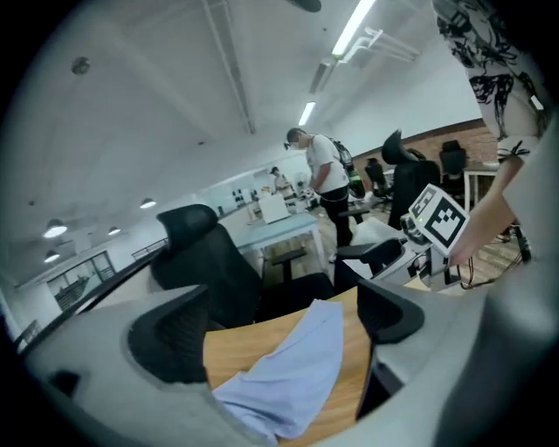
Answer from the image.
Of point (229, 127) and point (328, 161), the lower depth value goes to point (328, 161).
The distance from the camera to point (208, 126) is 2.9 meters.
Relative to the camera, point (258, 152) sits at a depth of 4.3 meters.
Looking through the camera, point (344, 295) is about 0.3 meters away.
Point (279, 143) sits 4.3 meters from the camera.
